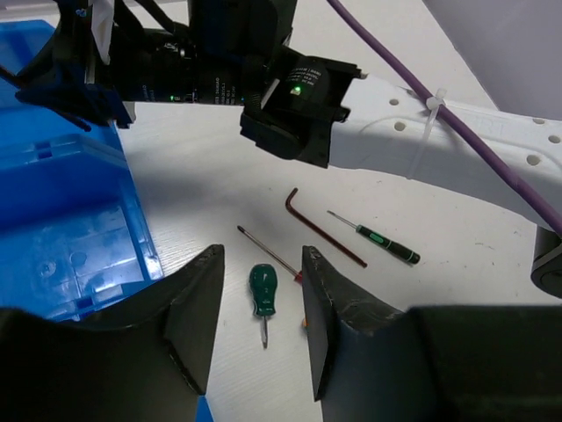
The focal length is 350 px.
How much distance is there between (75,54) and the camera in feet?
0.737

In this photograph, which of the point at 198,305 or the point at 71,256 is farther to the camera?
the point at 71,256

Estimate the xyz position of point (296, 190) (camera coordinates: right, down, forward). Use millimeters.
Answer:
(31, -34, 491)

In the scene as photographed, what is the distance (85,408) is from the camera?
0.157 ft

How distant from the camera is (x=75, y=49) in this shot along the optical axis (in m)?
0.224

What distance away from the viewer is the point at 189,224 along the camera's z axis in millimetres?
436

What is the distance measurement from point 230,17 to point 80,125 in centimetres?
21.2

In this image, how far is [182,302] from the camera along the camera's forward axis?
0.277 ft

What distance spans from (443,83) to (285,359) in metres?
0.588

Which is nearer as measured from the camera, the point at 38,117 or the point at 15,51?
the point at 15,51

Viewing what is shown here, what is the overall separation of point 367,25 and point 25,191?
2.108ft

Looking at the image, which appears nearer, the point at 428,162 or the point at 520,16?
the point at 428,162

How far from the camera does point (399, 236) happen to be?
51.2 centimetres

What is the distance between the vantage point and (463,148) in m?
0.234

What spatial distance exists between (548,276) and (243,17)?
0.299 m

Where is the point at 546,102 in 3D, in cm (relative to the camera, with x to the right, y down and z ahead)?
(52.3, -21.5, 65.5)

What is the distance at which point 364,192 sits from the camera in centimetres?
52.2
